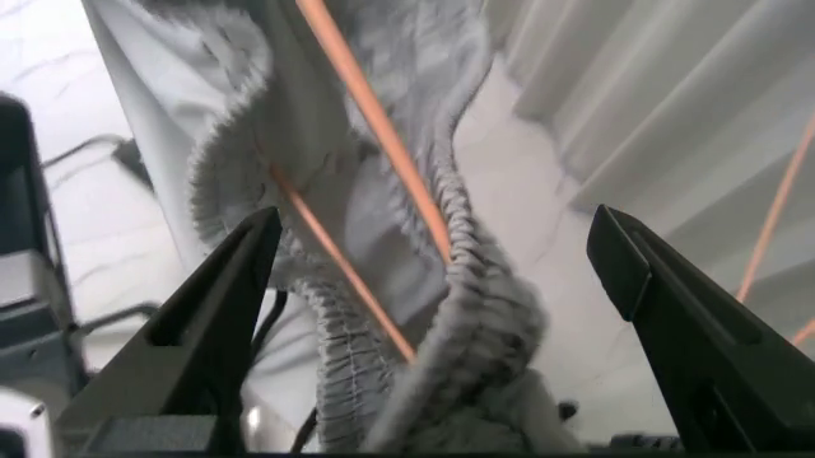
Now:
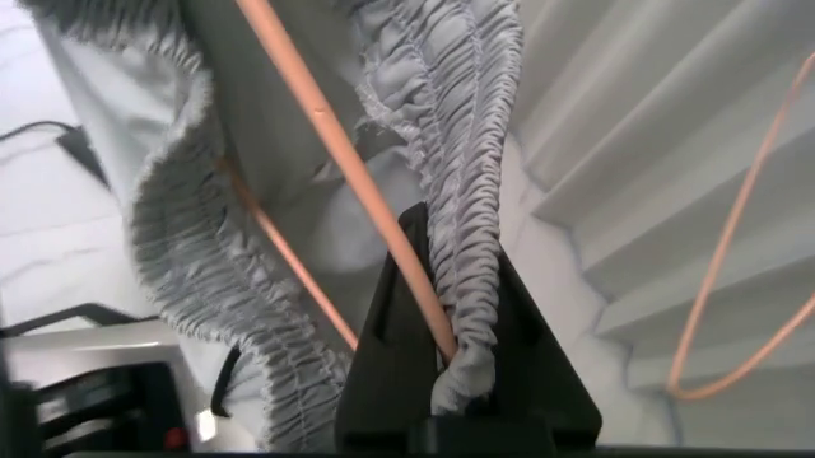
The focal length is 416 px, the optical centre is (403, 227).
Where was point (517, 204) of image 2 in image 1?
[554, 194]
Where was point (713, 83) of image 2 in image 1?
[758, 58]
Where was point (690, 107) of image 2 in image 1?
[734, 86]
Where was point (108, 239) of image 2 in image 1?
[161, 244]
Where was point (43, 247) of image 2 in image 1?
[104, 253]
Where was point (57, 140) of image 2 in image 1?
[113, 154]
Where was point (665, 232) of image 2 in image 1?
[710, 217]
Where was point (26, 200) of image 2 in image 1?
[88, 210]
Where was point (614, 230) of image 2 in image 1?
[655, 218]
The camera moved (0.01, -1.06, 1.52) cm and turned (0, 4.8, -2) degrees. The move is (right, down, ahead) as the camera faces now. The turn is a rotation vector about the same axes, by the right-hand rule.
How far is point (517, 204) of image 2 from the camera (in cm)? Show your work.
Same point in image 1: (554, 194)
Lens distortion: small
Corrected for the turn = (554, 194) rotated by (0, -4.8, 2) degrees = (517, 199)
Shift in y = 199 - 204 = -5 px, too small to triangulate
Estimated depth ≈ 141.8 cm
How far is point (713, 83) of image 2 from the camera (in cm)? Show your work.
Same point in image 1: (758, 58)
Lens distortion: small
Corrected for the turn = (758, 58) rotated by (0, -4.8, 2) degrees = (707, 80)
Shift in x = 707 - 713 = -6 px, too small to triangulate
Estimated depth ≈ 88.0 cm
